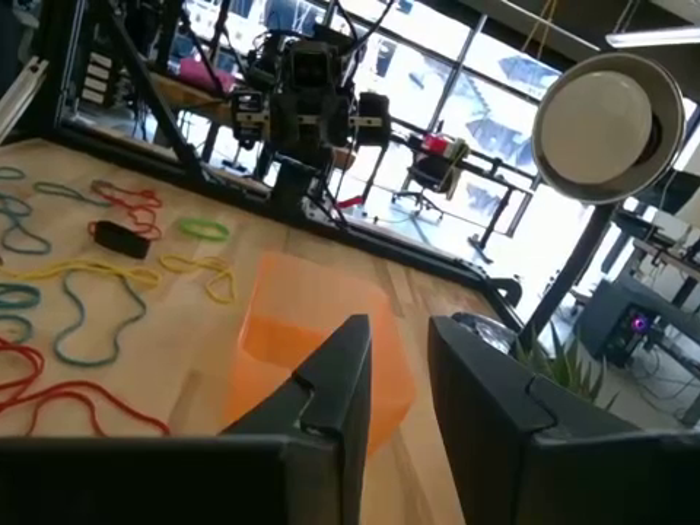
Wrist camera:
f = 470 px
(1) For this image, determine the depth of the bin located at (295,343). Answer in metres.
Solution: 0.45 metres
(2) Give the depth of pixel (31,420) relative to the camera. Answer in metres.
Solution: 0.27 metres
(3) Where along the depth axis is pixel (668,397), counting from the camera? Answer in metres.
Solution: 3.06 metres
